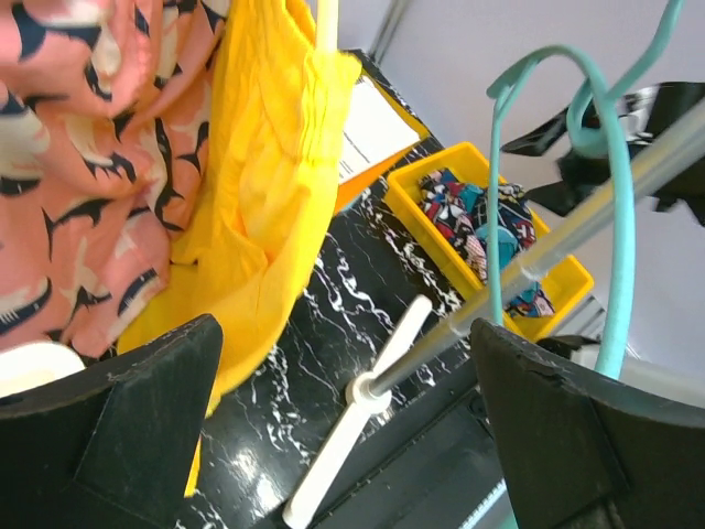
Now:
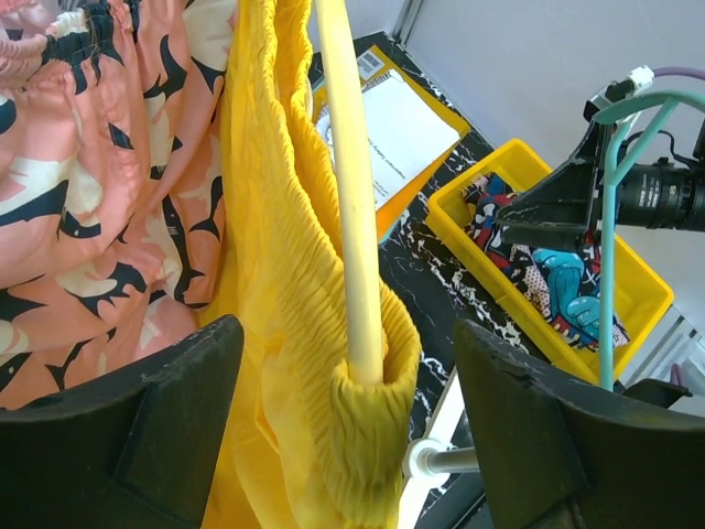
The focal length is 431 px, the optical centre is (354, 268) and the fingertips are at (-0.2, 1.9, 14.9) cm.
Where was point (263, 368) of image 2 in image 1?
[243, 177]
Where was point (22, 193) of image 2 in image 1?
[69, 19]
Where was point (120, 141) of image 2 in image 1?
[141, 26]
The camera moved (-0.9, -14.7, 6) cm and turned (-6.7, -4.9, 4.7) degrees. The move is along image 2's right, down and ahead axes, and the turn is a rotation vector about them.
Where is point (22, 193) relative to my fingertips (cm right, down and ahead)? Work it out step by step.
Same point in image 1: (69, 19)
Lens distortion: small
Corrected for the turn = (69, 19) rotated by (6.7, 4.9, -4.7) degrees = (80, -13)
Shift in y = -13 − 193 = -206 px
Pixels from centre = -13 − 268 = -281 px
Depth = (focal length × move down − pixels from centre × move ahead) ÷ shift = (431 × (-14.7) − (-281) × 6) ÷ (-206) = (-6335.7 − (-1686)) ÷ (-206) = -4649.7 ÷ (-206) = 22.6 cm
Right of the camera ≈ -17.6 cm
Down from the camera ≈ -4.0 cm
From the fingertips = (right, down, depth) − fingertips = (-17.6, -4.0, 22.6) − (-0.2, 1.9, 14.9) = (-17.4, -5.9, 7.7) cm
Between the fingers? no
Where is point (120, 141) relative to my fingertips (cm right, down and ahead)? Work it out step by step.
Same point in image 1: (141, 26)
Lens distortion: small
Corrected for the turn = (141, 26) rotated by (6.7, 4.9, -4.7) degrees = (150, -15)
Shift in y = -15 − 141 = -156 px
Pixels from centre = -15 − 268 = -283 px
Depth = (focal length × move down − pixels from centre × move ahead) ÷ shift = (431 × (-14.7) − (-283) × 6) ÷ (-156) = (-6335.7 − (-1698)) ÷ (-156) = -4637.7 ÷ (-156) = 29.7 cm
Right of the camera ≈ -16.3 cm
Down from the camera ≈ -8.9 cm
From the fingertips = (right, down, depth) − fingertips = (-16.3, -8.9, 29.7) − (-0.2, 1.9, 14.9) = (-16.1, -10.8, 14.8) cm
Between the fingers? no
